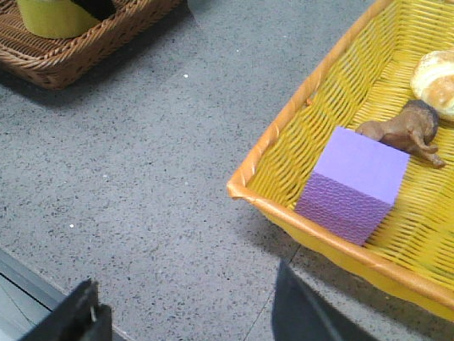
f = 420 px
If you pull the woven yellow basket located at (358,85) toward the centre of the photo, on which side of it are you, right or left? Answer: left
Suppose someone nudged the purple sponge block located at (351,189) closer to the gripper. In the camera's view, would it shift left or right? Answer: left
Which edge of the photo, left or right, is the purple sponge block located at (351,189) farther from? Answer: left
